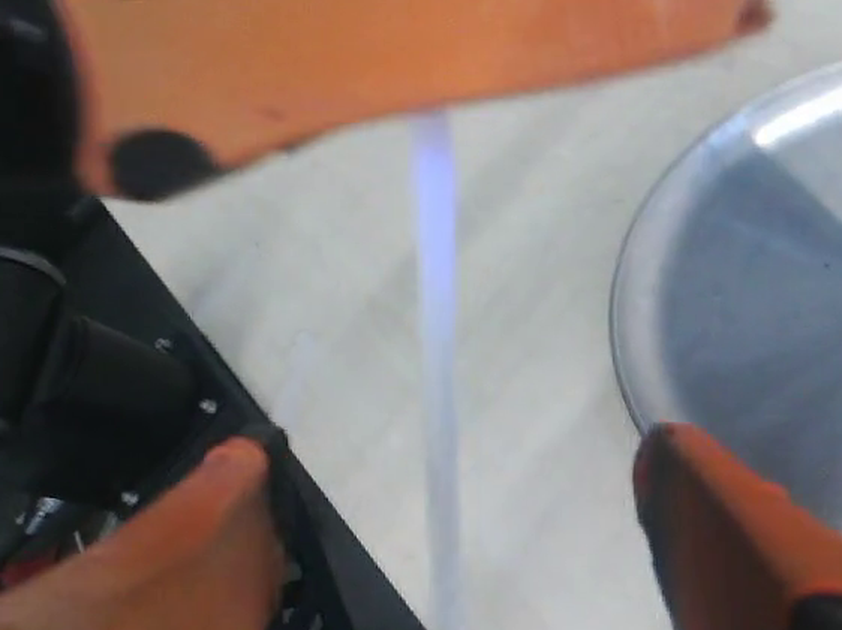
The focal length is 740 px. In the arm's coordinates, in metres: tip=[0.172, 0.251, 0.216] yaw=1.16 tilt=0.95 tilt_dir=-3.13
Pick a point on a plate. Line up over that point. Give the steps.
Plate: at (809, 255)
Where the gripper would land: (742, 598)
Offset right in the image ≈ 0.052 m
Offset up in the image ≈ 0.147 m
Image right, in the arm's axes = (cos(yaw), sin(yaw)) = (cos(1.16), sin(1.16)) = (0.399, 0.917)
Image up, in the arm's axes = (-sin(yaw), cos(yaw)) = (-0.917, 0.399)
Move = offset right · image right + offset up · image up = 0.052 · (0.399, 0.917) + 0.147 · (-0.917, 0.399) = (-0.114, 0.106) m
Goal = tip + move = (0.172, 0.251) + (-0.114, 0.106) = (0.058, 0.357) m
Distance to move = √((-0.114)² + 0.106²) = 0.156 m
Already lined up (within 0.02 m)? 0.156 ≥ 0.02, so no
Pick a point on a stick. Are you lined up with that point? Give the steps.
Stick: at (436, 329)
Where the gripper would land: (742, 598)
Offset right in the image ≈ -0.149 m
Offset up in the image ≈ 0.147 m
Image right, in the arm's axes = (cos(yaw), sin(yaw)) = (cos(1.16), sin(1.16)) = (0.399, 0.917)
Image up, in the arm's axes = (-sin(yaw), cos(yaw)) = (-0.917, 0.399)
Move = offset right · image right + offset up · image up = -0.149 · (0.399, 0.917) + 0.147 · (-0.917, 0.399) = (-0.194, -0.078) m
Goal = tip + move = (0.172, 0.251) + (-0.194, -0.078) = (-0.022, 0.173) m
Distance to move = √((-0.194)² + (-0.078)²) = 0.209 m
Lined up (within 0.02 m)? 0.209 ≥ 0.02, so no
